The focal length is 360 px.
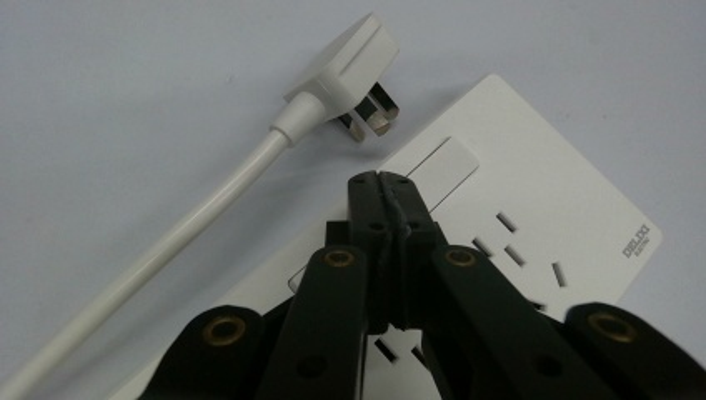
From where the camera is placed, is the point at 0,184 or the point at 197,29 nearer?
the point at 0,184

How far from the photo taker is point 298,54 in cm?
15.6

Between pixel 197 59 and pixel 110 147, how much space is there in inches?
1.93

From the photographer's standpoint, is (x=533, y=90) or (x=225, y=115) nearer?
(x=225, y=115)

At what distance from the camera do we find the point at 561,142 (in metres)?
0.131

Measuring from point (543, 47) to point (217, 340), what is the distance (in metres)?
0.190

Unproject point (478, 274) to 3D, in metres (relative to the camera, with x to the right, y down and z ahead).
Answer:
(0.024, 0.014, 0.069)

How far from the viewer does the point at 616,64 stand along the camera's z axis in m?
0.178

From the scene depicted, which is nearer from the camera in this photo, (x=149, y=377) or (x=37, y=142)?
(x=149, y=377)

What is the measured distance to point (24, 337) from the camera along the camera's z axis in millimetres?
115

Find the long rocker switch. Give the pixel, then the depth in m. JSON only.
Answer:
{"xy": [440, 167], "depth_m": 0.121}

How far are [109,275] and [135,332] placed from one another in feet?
0.071

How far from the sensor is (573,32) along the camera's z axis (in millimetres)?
179

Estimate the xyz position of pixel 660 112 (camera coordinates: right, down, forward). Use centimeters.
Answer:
(14.8, -4.2, 17.3)

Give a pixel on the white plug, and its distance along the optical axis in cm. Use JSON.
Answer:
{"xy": [342, 79], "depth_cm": 11.4}

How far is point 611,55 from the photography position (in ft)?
0.586

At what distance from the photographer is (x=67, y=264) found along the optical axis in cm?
12.2

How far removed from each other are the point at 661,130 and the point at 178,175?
216mm

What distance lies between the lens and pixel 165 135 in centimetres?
13.8
